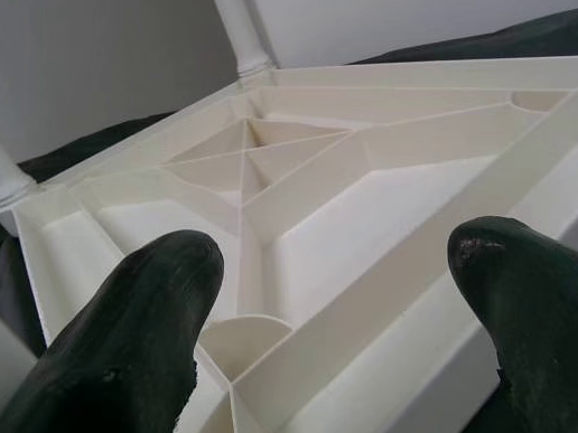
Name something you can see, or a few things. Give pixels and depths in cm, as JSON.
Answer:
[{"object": "ribbed underside", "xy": [389, 191], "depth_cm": 24.3}]

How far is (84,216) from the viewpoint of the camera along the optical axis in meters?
0.370

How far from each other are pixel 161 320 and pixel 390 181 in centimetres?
19.9

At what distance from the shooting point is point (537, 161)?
0.586ft

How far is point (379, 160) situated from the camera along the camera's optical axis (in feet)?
0.869

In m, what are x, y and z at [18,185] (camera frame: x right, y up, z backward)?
(-0.244, 0.029, -0.413)

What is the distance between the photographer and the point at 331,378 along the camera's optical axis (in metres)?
0.146

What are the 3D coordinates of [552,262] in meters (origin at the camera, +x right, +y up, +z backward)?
(0.042, -0.007, -0.072)

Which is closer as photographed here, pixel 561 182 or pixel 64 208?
pixel 561 182

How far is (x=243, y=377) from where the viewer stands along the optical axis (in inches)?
5.28

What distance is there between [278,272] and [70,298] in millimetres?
111

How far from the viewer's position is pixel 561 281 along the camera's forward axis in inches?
2.67

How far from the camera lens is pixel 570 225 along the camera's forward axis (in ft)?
0.491

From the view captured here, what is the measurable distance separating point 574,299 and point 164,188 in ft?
1.018

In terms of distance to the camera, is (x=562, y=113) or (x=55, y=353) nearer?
(x=55, y=353)

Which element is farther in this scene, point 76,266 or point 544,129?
point 76,266

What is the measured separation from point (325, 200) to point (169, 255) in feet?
0.605

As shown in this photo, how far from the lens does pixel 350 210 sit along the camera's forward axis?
0.247 metres
